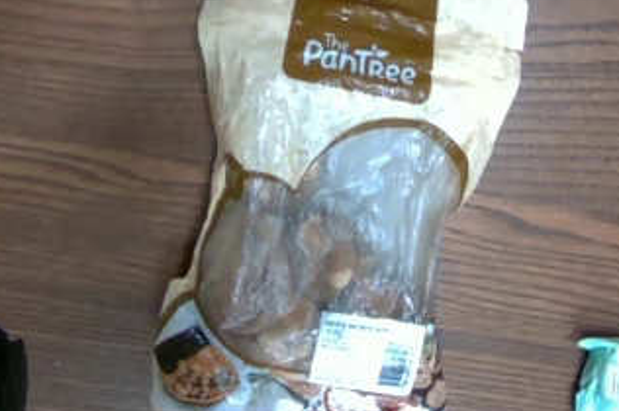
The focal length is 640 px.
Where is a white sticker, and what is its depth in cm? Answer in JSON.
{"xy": [369, 347], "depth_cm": 29.5}
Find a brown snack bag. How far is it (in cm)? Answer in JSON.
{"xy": [365, 67], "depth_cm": 29.7}
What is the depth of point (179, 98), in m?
0.323
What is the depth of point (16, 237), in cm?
32.0
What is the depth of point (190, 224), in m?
0.325
